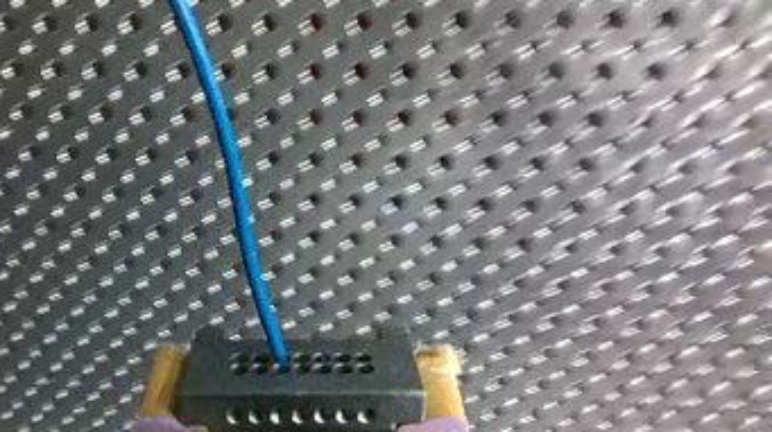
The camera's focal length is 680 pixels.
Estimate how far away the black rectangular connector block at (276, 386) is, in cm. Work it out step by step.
True size ≈ 3.9 cm
Edges: (175, 386), (422, 386)
Size in pixels = 422 - 175 = 247 px
Depth = focal length * true size / size in pixels = 680 * 3.9 / 247 = 10.7 cm
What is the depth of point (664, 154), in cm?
28.8
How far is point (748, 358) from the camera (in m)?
0.33
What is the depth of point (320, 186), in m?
0.32
